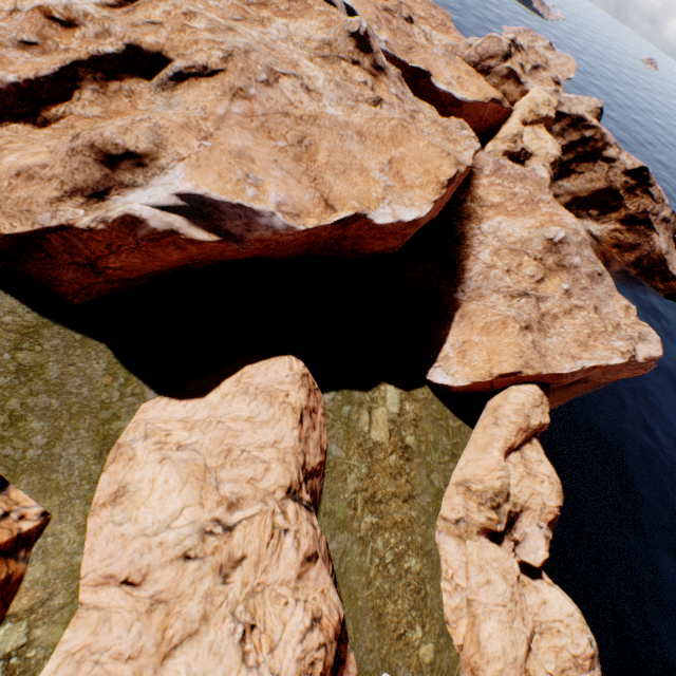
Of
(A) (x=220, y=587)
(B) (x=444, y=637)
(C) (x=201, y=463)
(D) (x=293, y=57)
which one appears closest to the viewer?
(A) (x=220, y=587)

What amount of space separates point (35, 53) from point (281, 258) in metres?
15.5

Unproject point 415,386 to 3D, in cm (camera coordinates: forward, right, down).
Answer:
(2580, 593, 367)

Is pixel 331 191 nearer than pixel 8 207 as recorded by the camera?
No

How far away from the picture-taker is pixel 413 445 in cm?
2311

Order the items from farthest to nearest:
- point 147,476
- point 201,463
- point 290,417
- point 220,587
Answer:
1. point 290,417
2. point 201,463
3. point 147,476
4. point 220,587

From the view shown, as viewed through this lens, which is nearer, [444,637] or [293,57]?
[444,637]

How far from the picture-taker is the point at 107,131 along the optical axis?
14398 millimetres

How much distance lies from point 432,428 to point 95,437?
66.6ft

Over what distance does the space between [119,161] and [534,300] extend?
104ft

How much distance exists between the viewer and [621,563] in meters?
26.7

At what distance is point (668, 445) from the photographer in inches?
1406

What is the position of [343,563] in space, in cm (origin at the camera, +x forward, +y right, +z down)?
(1675, 29, 1118)

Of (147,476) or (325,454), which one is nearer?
(147,476)

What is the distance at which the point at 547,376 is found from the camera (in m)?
26.0

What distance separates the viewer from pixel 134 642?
33.7 feet

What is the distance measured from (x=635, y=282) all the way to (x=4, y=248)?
7089 cm

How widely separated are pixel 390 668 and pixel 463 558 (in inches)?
273

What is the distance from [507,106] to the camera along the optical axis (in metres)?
46.5

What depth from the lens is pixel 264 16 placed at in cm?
2978

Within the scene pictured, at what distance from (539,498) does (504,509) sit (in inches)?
139

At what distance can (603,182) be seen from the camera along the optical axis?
52.8 meters

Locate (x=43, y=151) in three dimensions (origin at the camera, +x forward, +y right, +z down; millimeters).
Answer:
(15359, -13367, -8472)
